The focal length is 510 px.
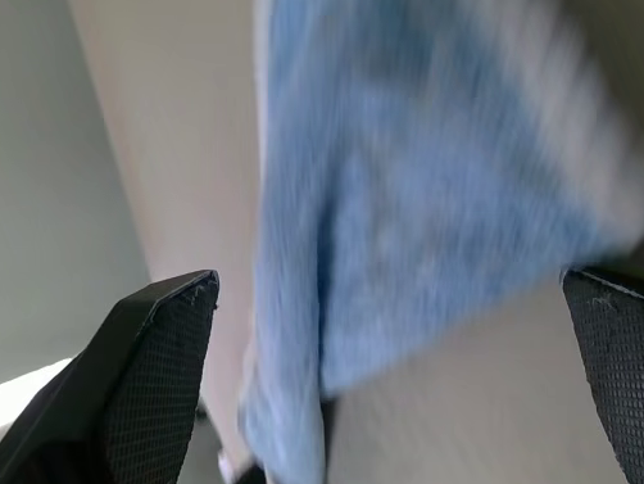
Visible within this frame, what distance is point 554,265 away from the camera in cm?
8.8

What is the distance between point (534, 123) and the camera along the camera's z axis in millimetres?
83

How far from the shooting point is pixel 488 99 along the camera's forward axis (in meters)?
0.088

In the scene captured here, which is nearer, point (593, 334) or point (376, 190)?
point (593, 334)

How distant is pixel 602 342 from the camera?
84 millimetres

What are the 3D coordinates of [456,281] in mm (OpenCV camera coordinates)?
(29, 9, 109)

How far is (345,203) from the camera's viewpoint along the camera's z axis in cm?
13.7

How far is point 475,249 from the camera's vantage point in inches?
3.96

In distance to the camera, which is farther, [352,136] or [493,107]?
[352,136]

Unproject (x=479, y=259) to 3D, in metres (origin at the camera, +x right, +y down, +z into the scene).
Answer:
(0.032, 0.004, 0.101)

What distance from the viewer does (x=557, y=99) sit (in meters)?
0.079

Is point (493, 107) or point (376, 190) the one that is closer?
point (493, 107)

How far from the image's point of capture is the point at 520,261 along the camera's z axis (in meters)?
0.093

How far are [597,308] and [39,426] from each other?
8.3 centimetres

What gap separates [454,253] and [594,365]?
0.033 m

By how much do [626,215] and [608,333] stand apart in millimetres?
20

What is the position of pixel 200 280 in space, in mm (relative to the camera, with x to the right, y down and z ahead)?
(-22, 7, 94)

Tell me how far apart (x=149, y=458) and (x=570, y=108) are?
8.1 cm

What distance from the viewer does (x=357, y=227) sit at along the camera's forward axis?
13.6cm
